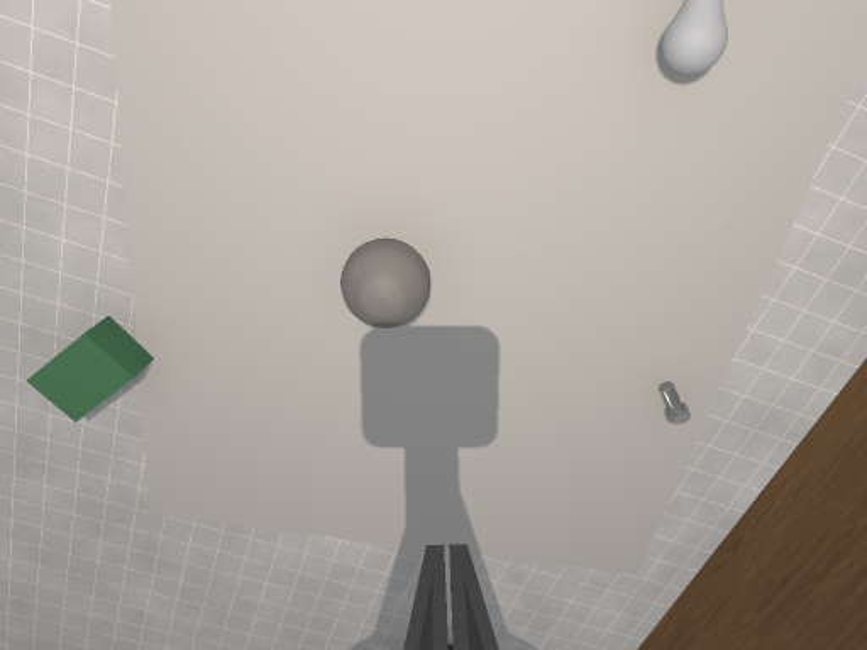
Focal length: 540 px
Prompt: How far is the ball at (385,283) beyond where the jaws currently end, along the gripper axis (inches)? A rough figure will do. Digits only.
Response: 9

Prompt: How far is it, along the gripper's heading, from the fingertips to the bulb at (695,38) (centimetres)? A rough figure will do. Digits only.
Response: 24

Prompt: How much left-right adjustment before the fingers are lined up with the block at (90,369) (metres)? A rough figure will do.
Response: left: 0.23

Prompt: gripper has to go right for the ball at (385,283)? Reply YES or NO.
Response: NO

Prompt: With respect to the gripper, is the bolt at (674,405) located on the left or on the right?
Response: right

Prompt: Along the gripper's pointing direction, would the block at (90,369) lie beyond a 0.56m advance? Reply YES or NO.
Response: NO

